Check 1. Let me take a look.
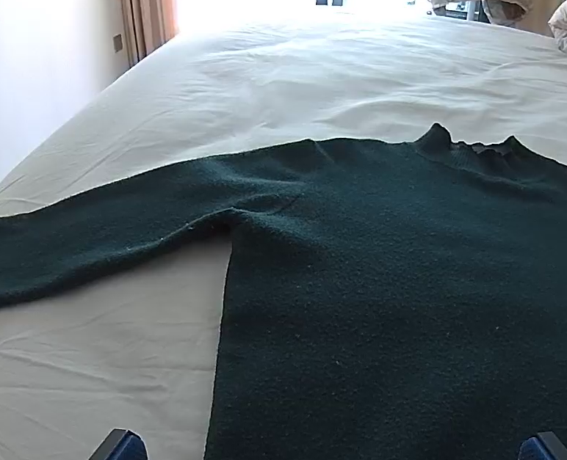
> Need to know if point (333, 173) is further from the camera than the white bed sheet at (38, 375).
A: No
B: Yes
B
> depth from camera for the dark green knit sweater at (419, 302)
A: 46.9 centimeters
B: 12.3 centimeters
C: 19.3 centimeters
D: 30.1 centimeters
D
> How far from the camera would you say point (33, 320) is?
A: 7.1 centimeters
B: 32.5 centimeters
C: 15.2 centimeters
B
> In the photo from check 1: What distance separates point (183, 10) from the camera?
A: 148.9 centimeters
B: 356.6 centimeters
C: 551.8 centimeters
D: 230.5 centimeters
D
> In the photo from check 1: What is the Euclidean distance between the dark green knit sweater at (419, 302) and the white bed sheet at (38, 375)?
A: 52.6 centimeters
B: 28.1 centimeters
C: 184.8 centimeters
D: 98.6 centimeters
B
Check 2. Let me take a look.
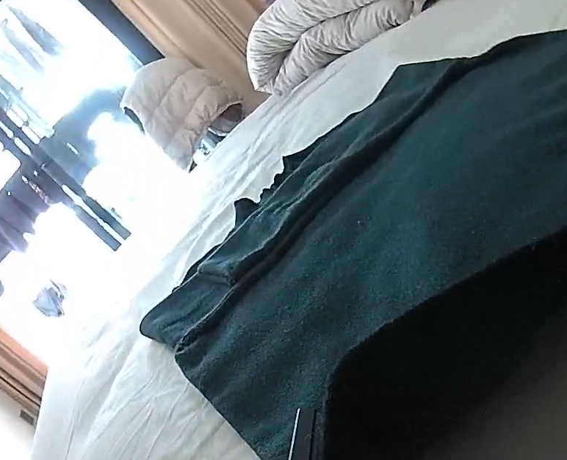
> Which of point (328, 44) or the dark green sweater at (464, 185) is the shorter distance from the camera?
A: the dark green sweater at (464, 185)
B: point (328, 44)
A
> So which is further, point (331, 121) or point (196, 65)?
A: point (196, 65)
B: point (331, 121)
A
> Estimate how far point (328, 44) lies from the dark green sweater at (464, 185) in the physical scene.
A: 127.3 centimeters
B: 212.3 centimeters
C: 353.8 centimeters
A
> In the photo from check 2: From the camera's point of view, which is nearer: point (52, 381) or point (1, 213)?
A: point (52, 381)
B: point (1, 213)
A
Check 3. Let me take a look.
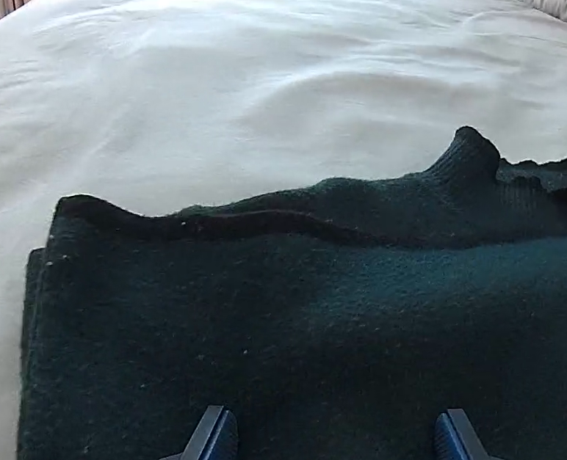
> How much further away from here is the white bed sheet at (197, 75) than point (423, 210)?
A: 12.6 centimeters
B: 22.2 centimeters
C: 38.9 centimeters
A
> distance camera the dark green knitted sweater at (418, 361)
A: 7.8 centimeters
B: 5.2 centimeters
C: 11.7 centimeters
C
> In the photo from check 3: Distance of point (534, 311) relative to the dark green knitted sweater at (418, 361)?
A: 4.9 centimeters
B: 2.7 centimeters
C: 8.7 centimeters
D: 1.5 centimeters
A
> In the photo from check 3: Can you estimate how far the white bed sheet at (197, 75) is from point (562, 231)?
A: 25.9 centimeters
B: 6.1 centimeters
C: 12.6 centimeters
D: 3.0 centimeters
A
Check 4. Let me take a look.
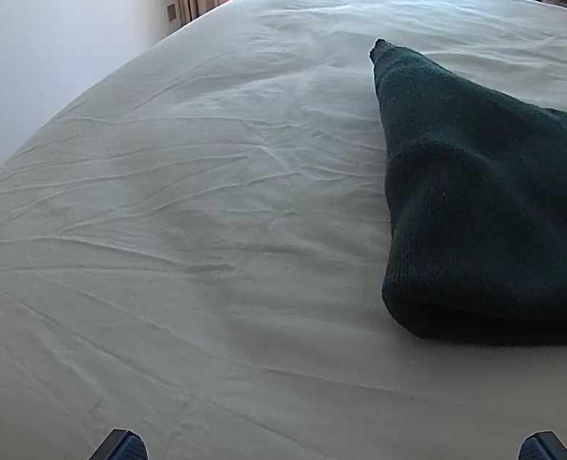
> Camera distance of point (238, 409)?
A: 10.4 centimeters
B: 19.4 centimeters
B
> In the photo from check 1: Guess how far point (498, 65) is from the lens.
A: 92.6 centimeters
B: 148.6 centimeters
A
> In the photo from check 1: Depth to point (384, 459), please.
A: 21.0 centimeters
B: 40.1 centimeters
A
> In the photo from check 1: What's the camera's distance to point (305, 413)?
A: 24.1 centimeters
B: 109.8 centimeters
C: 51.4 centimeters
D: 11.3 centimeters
A
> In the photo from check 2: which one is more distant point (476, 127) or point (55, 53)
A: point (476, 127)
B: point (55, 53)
B
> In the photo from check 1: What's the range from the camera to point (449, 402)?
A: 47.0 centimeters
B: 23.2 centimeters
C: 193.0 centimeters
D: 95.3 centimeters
B
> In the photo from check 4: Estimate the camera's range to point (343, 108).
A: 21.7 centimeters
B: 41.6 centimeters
B
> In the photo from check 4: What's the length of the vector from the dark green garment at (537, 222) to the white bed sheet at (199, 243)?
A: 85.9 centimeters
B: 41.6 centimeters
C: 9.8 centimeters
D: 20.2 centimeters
D
